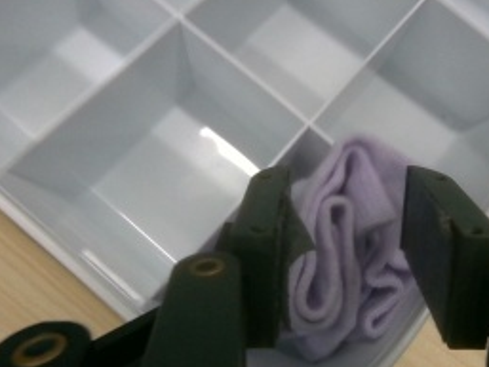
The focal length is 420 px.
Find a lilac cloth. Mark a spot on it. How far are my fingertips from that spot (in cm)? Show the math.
Where the fingertips would meet: pixel (342, 195), depth ≈ 11.2 cm
Lilac cloth: pixel (351, 280), depth ≈ 13.3 cm
Forward = object depth − fingertip depth = 13.3 − 11.2 = 2.1 cm
Right of the fingertips ≈ 0.5 cm
Down from the fingertips ≈ 2.9 cm
Total distance = √(forward² + right² + down²) = √(2.1² + 0.5² + 2.9²) = 3.6 cm
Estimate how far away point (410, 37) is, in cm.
19.4
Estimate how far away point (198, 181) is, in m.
0.189
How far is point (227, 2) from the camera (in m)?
0.171
